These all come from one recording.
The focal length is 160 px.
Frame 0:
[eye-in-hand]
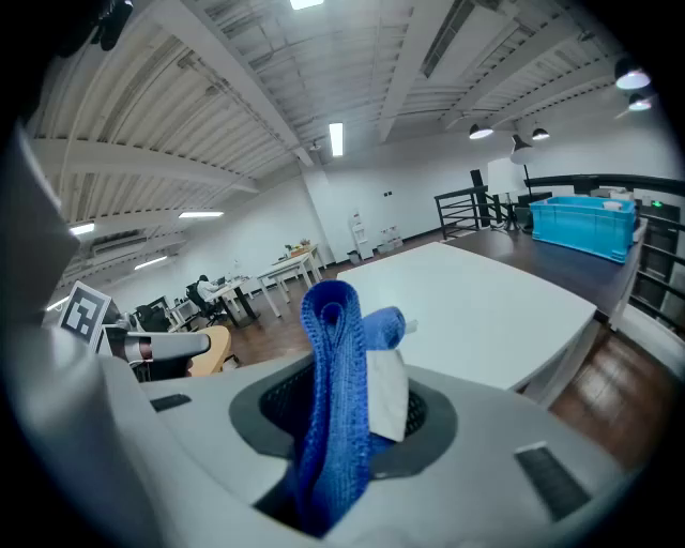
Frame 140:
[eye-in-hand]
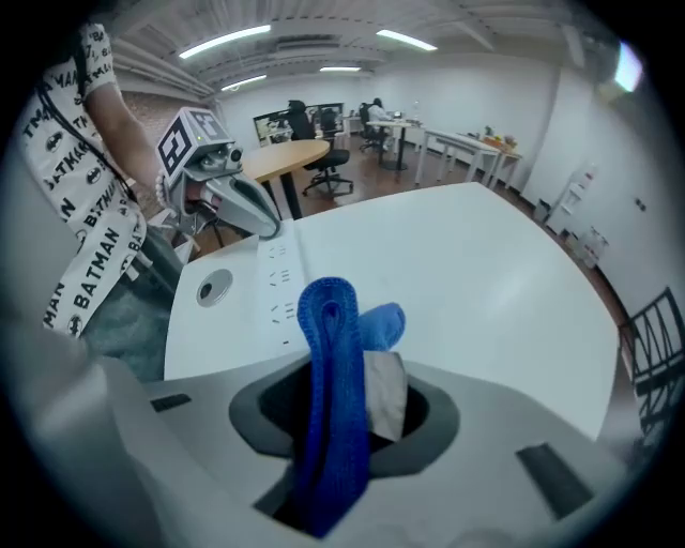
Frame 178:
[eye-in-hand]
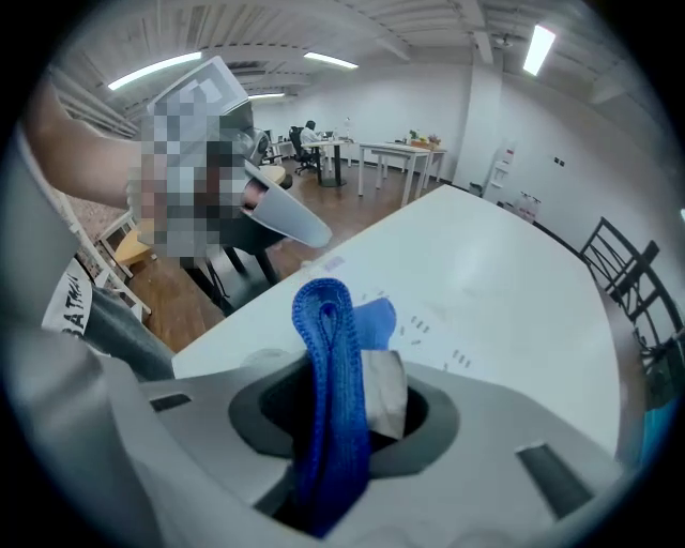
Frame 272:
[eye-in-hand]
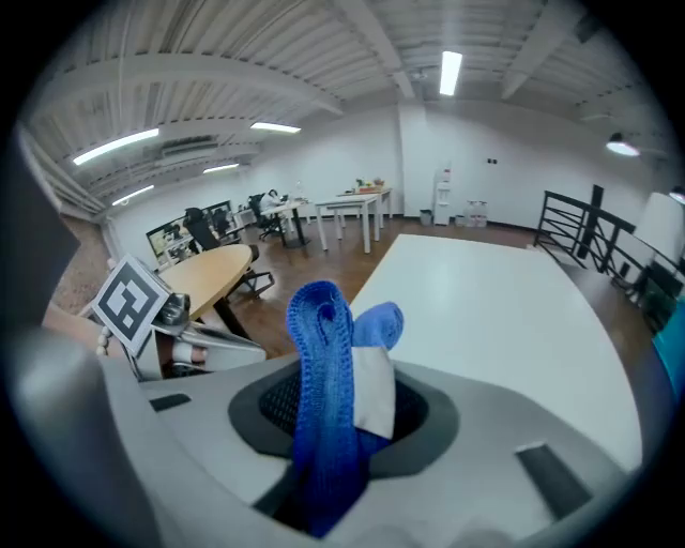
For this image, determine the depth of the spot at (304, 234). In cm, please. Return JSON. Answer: {"result_cm": 354}
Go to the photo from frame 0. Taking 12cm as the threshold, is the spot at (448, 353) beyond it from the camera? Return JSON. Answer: {"result": true}
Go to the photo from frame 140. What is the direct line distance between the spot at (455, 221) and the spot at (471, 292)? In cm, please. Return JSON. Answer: {"result_cm": 16}
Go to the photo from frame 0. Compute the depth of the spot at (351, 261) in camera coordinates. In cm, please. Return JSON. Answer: {"result_cm": 375}
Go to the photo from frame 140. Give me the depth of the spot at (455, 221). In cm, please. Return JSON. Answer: {"result_cm": 26}
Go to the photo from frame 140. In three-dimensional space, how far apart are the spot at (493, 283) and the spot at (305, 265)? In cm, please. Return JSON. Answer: {"result_cm": 26}
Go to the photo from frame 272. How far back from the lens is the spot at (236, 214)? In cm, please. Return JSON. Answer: {"result_cm": 559}
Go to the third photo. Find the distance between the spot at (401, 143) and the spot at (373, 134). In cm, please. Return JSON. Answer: {"result_cm": 152}
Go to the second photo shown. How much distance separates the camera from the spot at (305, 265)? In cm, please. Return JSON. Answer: {"result_cm": 21}
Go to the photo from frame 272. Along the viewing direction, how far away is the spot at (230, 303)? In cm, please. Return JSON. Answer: {"result_cm": 166}
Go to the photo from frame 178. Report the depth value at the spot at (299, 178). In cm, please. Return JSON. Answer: {"result_cm": 320}
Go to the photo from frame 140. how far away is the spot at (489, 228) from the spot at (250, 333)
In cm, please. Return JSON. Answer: {"result_cm": 42}
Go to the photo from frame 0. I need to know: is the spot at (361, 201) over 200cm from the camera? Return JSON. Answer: {"result": true}
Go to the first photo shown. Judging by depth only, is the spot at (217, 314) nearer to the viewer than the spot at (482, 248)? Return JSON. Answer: {"result": false}
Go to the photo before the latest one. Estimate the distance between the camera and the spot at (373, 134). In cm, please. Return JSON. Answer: {"result_cm": 324}
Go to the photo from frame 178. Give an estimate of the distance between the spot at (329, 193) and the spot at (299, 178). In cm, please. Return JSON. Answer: {"result_cm": 135}
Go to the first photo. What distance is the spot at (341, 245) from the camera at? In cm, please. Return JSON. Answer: {"result_cm": 393}
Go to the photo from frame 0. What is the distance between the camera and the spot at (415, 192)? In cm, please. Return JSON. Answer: {"result_cm": 347}
